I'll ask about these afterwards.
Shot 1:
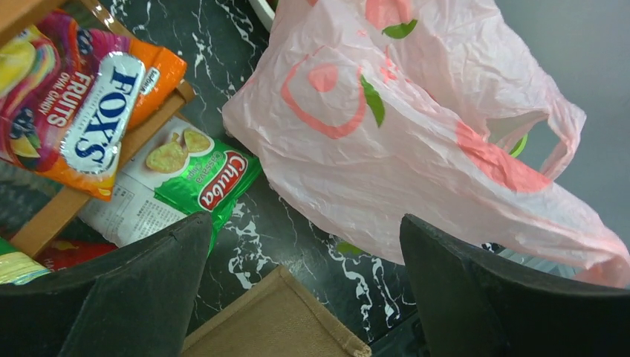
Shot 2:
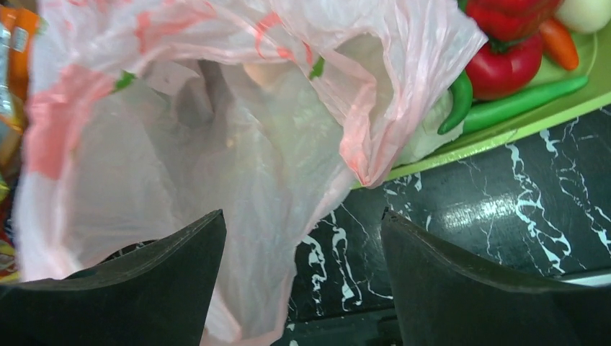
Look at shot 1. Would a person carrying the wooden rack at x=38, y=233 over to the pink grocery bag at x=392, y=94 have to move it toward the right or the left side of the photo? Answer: right
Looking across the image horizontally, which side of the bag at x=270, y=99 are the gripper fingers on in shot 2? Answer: right
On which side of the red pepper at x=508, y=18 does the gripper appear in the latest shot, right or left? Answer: left
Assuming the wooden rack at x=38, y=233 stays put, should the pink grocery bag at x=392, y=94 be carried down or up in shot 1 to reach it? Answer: down
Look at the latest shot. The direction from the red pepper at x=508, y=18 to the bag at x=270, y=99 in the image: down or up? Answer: down
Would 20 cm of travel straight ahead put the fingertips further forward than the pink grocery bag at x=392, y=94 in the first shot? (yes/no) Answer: yes
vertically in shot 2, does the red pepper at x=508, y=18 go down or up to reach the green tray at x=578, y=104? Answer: down
